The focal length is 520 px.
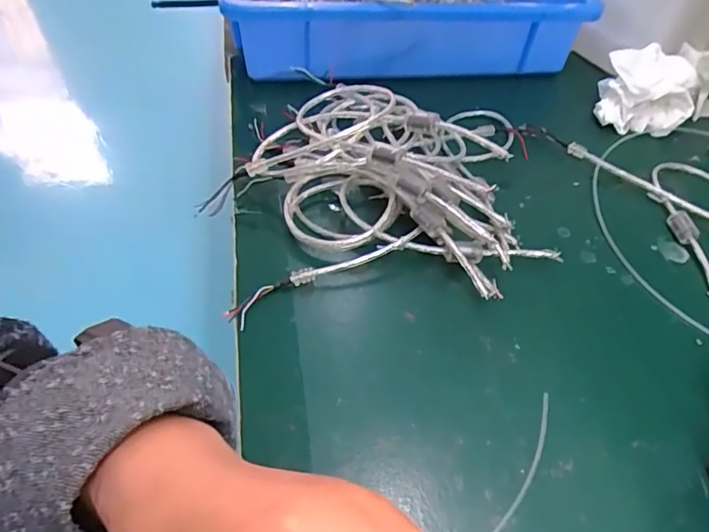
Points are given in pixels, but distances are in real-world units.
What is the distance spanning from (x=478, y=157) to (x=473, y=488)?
277mm

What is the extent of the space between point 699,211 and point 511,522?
1.030 ft

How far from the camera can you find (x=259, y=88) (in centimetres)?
50.9

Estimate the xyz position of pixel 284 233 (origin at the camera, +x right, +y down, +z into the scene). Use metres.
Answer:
(-0.057, -0.027, 0.434)

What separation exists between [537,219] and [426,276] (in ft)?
0.381

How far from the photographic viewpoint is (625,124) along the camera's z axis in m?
0.502

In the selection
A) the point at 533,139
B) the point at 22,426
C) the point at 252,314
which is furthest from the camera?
the point at 533,139

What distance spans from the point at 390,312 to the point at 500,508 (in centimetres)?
14.0

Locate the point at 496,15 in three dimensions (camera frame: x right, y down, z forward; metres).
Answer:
(0.138, -0.243, 0.502)

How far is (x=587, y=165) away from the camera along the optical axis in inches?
18.44

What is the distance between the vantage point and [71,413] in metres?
0.189

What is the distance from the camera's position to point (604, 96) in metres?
0.515

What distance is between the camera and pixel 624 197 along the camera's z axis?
0.443 metres

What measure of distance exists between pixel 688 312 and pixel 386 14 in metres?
0.353

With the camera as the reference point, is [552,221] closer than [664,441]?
No

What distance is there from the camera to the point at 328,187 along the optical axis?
16.67 inches

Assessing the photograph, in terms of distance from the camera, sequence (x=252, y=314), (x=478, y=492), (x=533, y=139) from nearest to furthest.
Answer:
1. (x=478, y=492)
2. (x=252, y=314)
3. (x=533, y=139)

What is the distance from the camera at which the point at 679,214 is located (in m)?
0.417

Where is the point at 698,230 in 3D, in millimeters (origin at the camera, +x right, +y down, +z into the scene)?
(284, -29, 415)

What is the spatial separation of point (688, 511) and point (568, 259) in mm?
183

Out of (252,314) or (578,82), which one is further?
(578,82)

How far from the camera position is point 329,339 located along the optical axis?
34.7 cm

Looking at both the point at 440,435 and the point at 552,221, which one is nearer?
the point at 440,435
